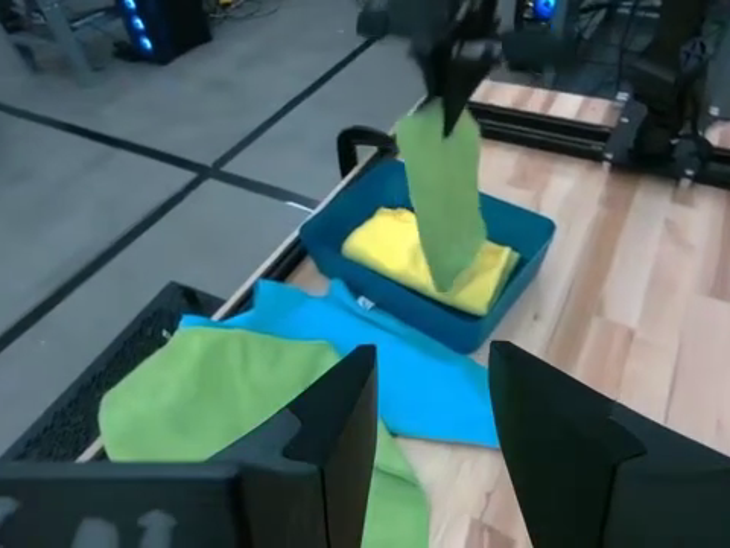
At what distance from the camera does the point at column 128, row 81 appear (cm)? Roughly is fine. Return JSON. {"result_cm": 310}
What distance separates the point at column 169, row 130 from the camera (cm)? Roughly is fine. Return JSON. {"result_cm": 264}
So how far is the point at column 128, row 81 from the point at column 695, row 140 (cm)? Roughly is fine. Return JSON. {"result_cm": 327}
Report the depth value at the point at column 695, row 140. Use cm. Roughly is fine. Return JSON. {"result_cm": 65}
